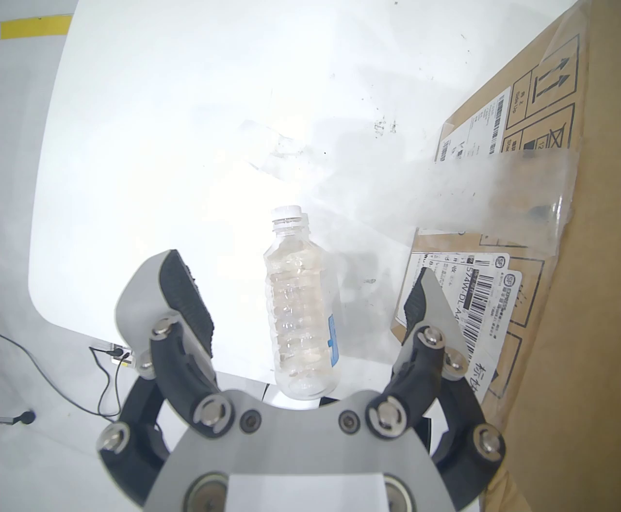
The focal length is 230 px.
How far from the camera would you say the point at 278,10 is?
0.773ft

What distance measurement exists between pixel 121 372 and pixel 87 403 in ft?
0.92

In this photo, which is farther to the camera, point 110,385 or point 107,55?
point 110,385

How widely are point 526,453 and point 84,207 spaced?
17.00 inches

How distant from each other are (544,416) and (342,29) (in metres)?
0.35

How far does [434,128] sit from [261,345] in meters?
0.31

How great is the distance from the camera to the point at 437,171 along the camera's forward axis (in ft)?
0.76

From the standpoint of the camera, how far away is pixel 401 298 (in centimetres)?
25.5

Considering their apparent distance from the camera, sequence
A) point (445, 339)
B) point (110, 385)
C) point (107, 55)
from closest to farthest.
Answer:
point (445, 339) → point (107, 55) → point (110, 385)

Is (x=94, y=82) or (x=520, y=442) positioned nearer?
(x=520, y=442)

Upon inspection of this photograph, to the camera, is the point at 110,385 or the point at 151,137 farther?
the point at 110,385

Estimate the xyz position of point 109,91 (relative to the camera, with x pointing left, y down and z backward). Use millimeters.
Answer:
(228, -198, -252)

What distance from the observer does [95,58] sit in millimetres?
249

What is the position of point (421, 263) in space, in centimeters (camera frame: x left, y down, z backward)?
(-11.6, 0.4, -22.3)

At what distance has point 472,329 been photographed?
0.460 ft

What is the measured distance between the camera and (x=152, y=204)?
264mm

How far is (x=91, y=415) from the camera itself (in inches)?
38.48

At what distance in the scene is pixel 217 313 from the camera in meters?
0.27

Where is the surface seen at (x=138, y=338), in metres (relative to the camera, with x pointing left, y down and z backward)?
(0.060, 0.029, -0.083)

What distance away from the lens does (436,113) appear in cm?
23.9

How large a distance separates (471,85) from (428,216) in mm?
154

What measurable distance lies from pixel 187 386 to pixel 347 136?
0.857 ft

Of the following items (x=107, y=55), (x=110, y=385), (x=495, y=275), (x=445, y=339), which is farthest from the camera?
(x=110, y=385)
